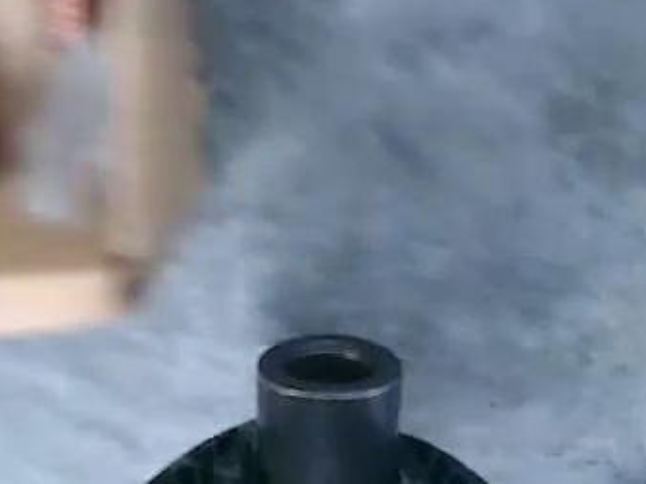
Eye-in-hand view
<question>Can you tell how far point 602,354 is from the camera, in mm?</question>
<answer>~123 millimeters.</answer>
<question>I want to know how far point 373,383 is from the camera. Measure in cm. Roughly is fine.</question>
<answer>~11 centimeters.</answer>
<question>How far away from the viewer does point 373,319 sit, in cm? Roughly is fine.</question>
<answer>~13 centimeters.</answer>
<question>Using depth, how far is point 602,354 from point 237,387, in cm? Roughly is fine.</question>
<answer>~5 centimeters.</answer>
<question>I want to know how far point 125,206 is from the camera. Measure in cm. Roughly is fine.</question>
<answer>~8 centimeters.</answer>
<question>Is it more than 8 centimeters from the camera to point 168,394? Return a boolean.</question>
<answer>True</answer>
